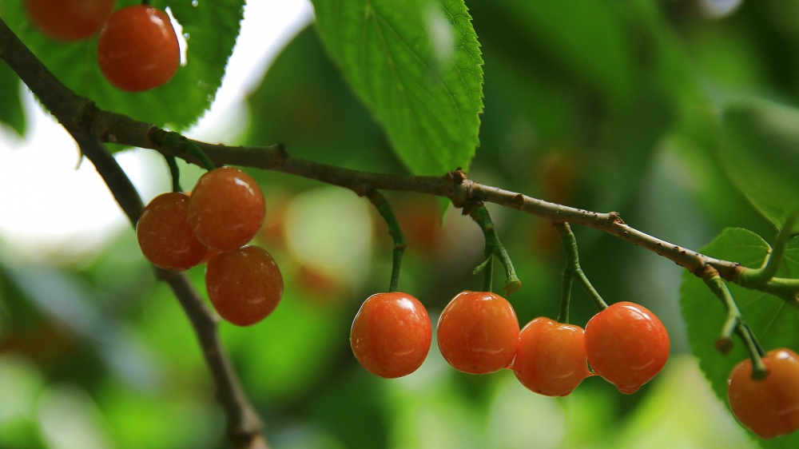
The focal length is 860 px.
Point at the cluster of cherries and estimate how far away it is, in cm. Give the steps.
Location: (508, 347)
Edge pixels: (352, 330), (666, 354)
Span in the image = √((666 - 352)² + (354 - 330)²) = 315 px
True span ≈ 5.7 cm
Distance = focal length · true span / span in the image = 860 · 5.7 / 315 = 15.6 cm
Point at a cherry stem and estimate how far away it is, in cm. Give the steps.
Location: (735, 324)
Edge pixels: (706, 267), (761, 379)
Span in the image = √((761 - 706)² + (379 - 267)²) = 125 px
True span ≈ 2.0 cm
Distance = focal length · true span / span in the image = 860 · 2.0 / 125 = 13.8 cm
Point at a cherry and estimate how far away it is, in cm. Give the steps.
Location: (626, 345)
Edge pixels: (610, 306), (642, 384)
Span in the image = √((642 - 610)² + (384 - 306)²) = 84 px
True span ≈ 1.5 cm
Distance = focal length · true span / span in the image = 860 · 1.5 / 84 = 15.4 cm
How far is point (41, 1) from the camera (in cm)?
17.8
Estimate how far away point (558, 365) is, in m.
0.158
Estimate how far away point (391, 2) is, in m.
0.182
